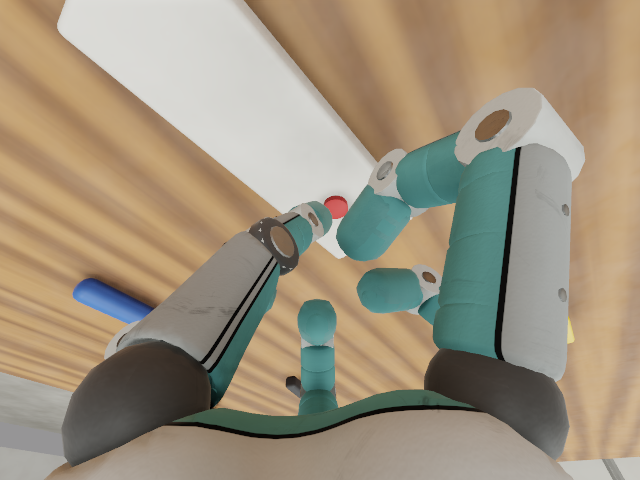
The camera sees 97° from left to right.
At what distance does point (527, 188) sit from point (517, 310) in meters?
0.02

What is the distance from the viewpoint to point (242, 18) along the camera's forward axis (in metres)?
0.12

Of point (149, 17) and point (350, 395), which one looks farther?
point (350, 395)

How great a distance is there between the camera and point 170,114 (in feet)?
0.49

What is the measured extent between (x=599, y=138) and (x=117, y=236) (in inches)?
14.01

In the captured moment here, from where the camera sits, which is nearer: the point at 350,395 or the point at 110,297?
the point at 110,297

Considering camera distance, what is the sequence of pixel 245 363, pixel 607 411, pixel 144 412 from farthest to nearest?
pixel 607 411 > pixel 245 363 > pixel 144 412

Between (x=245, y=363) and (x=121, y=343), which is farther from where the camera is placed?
(x=245, y=363)

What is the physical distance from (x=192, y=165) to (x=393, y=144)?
134 mm

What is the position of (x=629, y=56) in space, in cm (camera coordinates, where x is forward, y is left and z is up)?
(14.4, -15.6, 9.3)

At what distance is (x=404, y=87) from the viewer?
157mm

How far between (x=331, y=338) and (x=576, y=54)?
7.42 inches

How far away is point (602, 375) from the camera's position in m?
0.42

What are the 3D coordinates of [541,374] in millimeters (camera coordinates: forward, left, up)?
(39, -31, -19)

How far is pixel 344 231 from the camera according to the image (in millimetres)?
92

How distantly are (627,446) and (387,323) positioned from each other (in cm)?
89.3

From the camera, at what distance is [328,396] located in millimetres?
137

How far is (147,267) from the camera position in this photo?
10.72 inches

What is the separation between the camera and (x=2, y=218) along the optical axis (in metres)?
0.23

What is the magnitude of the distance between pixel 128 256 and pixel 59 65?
0.518 feet

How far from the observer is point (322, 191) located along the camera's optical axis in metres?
0.18

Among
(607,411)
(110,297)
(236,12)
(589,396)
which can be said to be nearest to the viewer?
(236,12)

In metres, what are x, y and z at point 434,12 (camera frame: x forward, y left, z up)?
(0.134, -0.054, 0.107)
